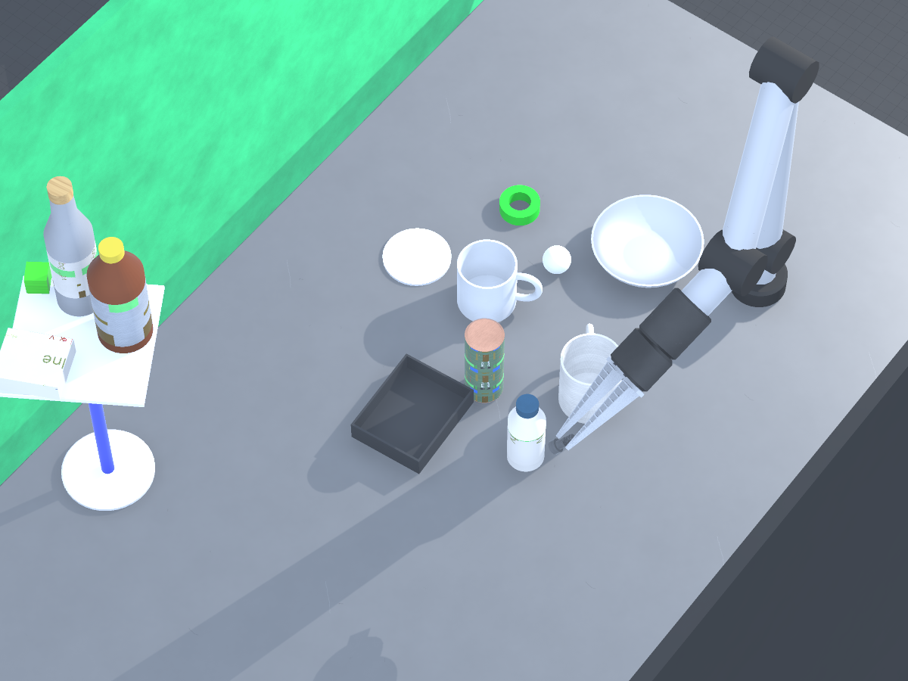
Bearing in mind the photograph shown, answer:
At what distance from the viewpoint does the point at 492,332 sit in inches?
148.66

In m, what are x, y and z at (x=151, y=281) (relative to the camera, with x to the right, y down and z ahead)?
(-0.429, -0.084, 4.054)

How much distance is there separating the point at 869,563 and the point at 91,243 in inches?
43.37

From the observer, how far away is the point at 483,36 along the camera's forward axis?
4.231 metres

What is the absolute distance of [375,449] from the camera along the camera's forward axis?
3.831m

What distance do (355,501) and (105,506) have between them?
33.0 cm

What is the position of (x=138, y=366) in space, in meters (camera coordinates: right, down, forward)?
(-0.390, 0.032, 3.527)

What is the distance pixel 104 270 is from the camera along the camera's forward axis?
3.423 metres

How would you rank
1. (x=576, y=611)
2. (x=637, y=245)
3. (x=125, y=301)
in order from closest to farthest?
(x=125, y=301), (x=576, y=611), (x=637, y=245)

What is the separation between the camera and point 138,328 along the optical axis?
11.501ft

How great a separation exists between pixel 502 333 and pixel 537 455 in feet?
0.557

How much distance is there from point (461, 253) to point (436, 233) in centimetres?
12.7

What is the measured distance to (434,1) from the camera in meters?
4.344

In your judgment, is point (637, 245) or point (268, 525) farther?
point (637, 245)

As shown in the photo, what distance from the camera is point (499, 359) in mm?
3794

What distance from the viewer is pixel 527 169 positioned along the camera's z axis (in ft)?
13.431

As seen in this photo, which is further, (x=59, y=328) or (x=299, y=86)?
(x=299, y=86)
